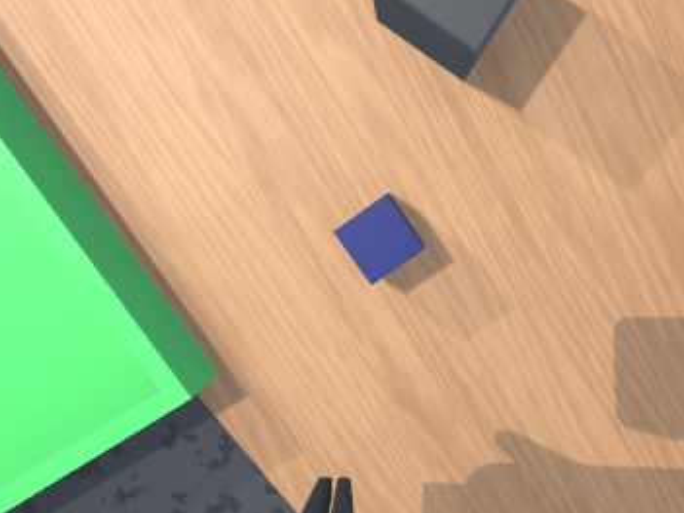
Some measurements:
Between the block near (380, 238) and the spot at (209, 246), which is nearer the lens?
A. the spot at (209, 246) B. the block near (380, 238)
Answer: B
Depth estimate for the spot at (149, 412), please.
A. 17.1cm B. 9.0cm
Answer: A
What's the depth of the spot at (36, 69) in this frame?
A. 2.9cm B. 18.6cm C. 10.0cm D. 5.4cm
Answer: B
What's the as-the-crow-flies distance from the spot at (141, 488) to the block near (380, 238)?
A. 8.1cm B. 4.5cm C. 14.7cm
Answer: C
